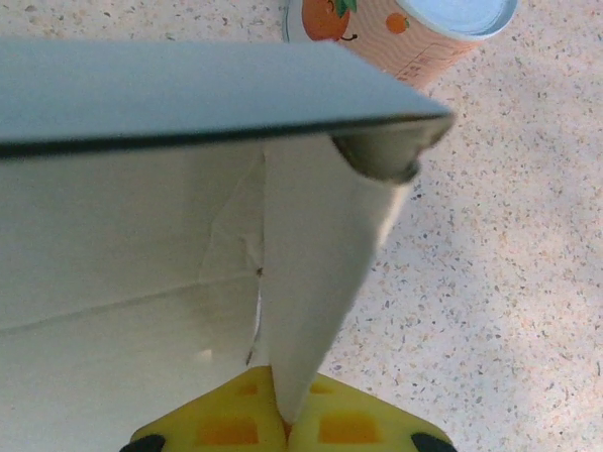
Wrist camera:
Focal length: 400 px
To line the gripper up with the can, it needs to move 1.8 inches to the right.
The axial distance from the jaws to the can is 3.5 inches.
